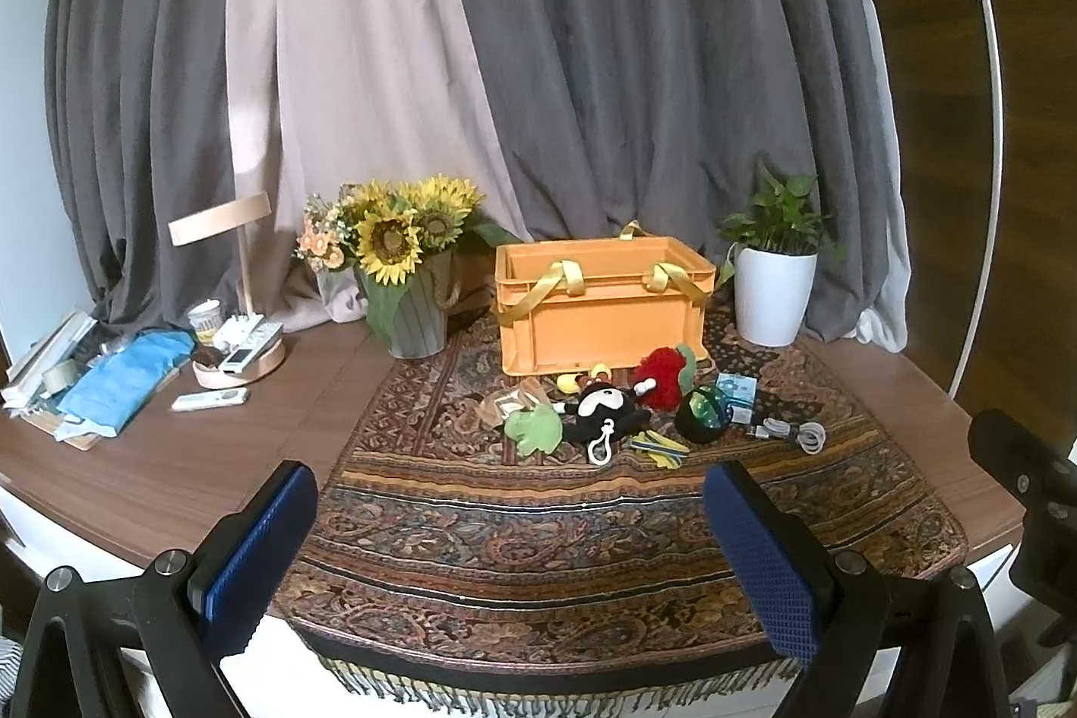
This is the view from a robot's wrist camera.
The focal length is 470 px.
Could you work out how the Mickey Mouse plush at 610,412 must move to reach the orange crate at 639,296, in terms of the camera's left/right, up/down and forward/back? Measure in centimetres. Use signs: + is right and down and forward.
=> 6.3, -12.8, 11.7
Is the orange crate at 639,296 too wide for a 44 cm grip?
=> No
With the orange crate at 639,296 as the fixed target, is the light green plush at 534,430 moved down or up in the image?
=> up
